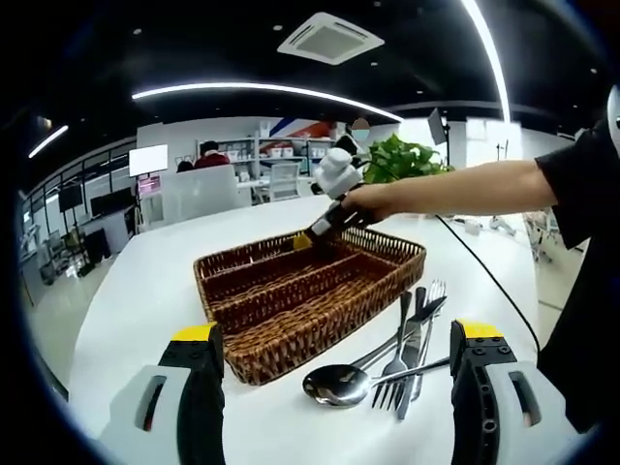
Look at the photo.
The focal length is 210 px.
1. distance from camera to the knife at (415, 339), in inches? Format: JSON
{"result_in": 8.2}
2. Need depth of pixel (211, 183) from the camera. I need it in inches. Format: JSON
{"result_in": 37.8}
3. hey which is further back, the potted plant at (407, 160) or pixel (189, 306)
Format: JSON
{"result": "potted plant at (407, 160)"}
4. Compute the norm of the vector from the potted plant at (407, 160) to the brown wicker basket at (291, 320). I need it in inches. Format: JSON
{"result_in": 25.0}
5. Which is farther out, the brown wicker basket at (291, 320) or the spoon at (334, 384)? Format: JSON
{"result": "brown wicker basket"}
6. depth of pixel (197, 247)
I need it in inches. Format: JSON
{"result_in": 19.9}
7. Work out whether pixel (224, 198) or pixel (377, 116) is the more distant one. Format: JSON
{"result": "pixel (377, 116)"}
